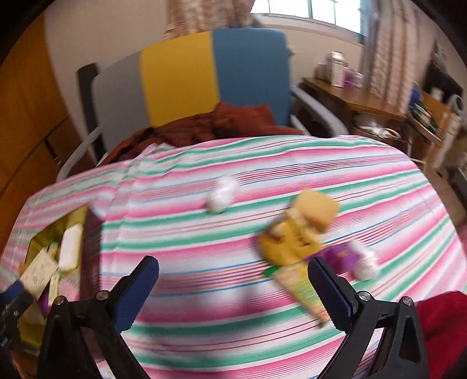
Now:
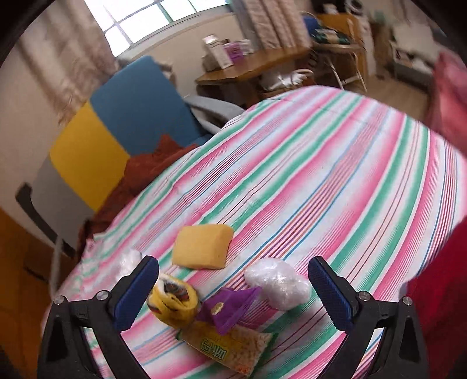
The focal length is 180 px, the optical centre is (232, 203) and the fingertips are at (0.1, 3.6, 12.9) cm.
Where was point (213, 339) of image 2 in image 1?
[309, 284]
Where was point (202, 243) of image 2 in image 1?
[325, 207]
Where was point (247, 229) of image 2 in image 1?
[346, 217]
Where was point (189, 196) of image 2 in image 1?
[303, 168]
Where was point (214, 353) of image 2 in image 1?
[306, 296]
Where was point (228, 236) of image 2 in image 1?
[334, 214]
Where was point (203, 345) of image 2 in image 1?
[299, 287]
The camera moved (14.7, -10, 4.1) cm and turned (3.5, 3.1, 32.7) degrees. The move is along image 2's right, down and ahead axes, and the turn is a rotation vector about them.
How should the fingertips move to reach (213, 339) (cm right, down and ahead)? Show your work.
Same point in image 1: (309, 284)
Lens distortion: too large to triangulate
Estimated depth ~ 14.9 cm
Right of the camera ~ -2.1 cm
Down from the camera ~ 14.2 cm
From the fingertips = (right, down, depth) - fingertips = (-2.1, 14.2, 14.9) - (0.1, 3.6, 12.9) = (-2.2, 10.6, 2.0) cm
Between the fingers? no
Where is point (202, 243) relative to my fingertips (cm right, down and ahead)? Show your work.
Same point in image 1: (325, 207)
Lens distortion: too large to triangulate
Estimated depth ~ 21.1 cm
Right of the camera ~ -3.7 cm
Down from the camera ~ 4.8 cm
From the fingertips = (right, down, depth) - fingertips = (-3.7, 4.8, 21.1) - (0.1, 3.6, 12.9) = (-3.8, 1.2, 8.2) cm
Between the fingers? no
